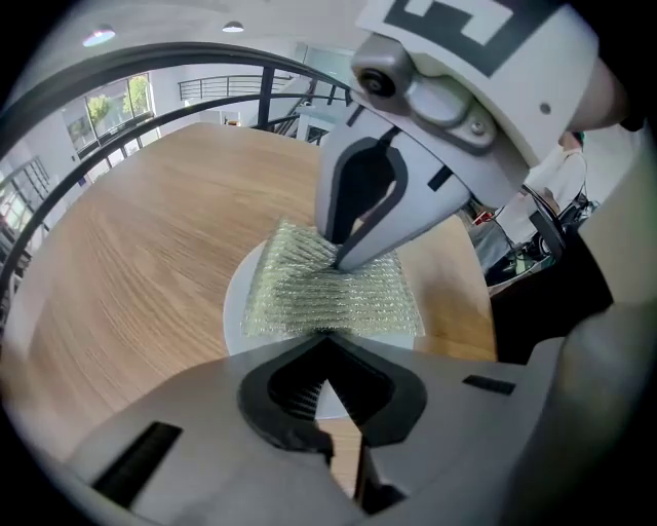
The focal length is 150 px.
Q1. Which of these two is further from the camera: the point at (x=203, y=235), the point at (x=398, y=122)? Answer in a sentence.
A1. Of the pair the point at (x=203, y=235) and the point at (x=398, y=122), the one farther out is the point at (x=203, y=235).

Q2. Now determine: the point at (x=221, y=132) or the point at (x=325, y=178), which is farther from the camera? Answer in a sentence.
A2. In terms of distance to the camera, between the point at (x=221, y=132) and the point at (x=325, y=178) the larger belongs to the point at (x=221, y=132).

Q3. Estimate the distance from the camera to the point at (x=454, y=336). Answer in a sentence.
A3. The camera sees the point at (x=454, y=336) at a depth of 0.141 m.

Q4. What's the camera's distance to the point at (x=369, y=286)? Answer in a sentence.
A4. The depth at the point at (x=369, y=286) is 0.122 m.

Q5. Report the depth value at the point at (x=346, y=291). Answer in a sentence.
A5. From the viewpoint of this photo, the point at (x=346, y=291) is 0.117 m away.

Q6. Determine the distance from the point at (x=398, y=122) to the point at (x=369, y=286). Answer in a sentence.
A6. The direct distance between the point at (x=398, y=122) and the point at (x=369, y=286) works out to 0.113 m.

